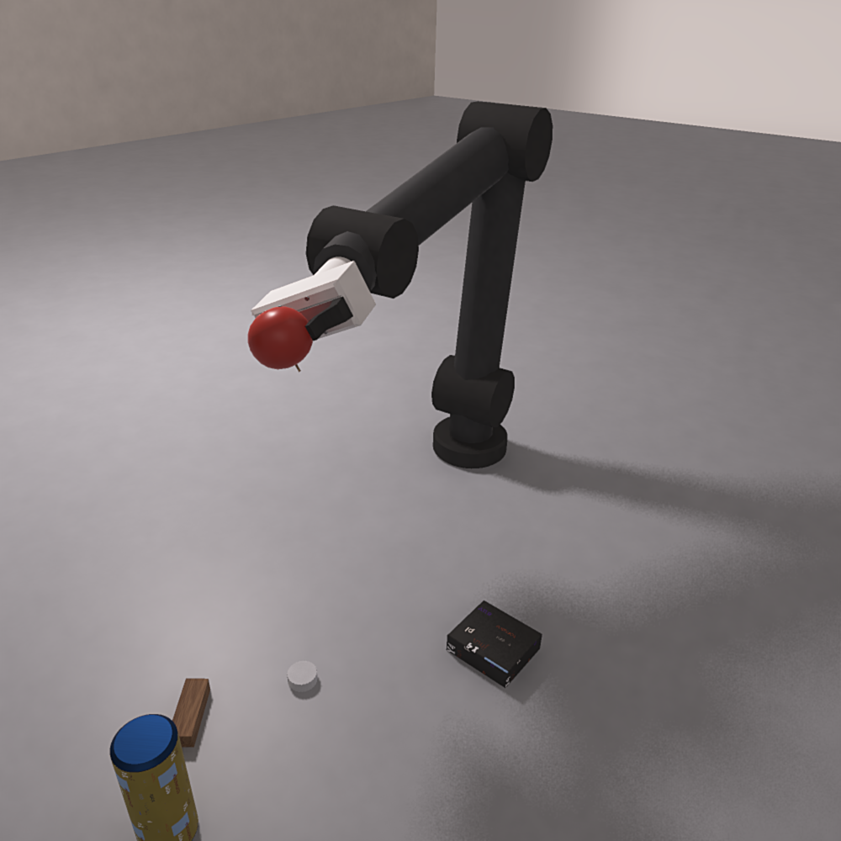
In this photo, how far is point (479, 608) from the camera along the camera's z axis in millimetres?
865

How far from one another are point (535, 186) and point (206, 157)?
1.481 m

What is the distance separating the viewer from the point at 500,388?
1115 mm

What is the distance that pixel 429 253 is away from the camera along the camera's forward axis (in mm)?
2118

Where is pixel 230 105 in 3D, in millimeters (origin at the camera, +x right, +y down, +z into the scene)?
(-1037, -1722, 3919)

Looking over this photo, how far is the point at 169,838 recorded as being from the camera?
0.619 m

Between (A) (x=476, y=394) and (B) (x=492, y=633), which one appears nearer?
(B) (x=492, y=633)

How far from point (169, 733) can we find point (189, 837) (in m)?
0.123

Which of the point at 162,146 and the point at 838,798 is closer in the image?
the point at 838,798

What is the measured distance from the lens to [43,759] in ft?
2.338

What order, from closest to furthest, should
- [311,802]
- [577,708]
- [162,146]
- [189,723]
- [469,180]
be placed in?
[311,802] < [189,723] < [577,708] < [469,180] < [162,146]

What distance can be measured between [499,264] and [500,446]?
0.976 ft

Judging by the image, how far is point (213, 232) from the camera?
224.7 cm

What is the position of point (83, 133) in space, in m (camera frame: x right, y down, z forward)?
(-1.557, -1.328, 3.313)

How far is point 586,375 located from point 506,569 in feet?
2.032

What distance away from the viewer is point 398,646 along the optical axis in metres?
0.846

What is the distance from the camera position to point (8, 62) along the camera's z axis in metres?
2.969
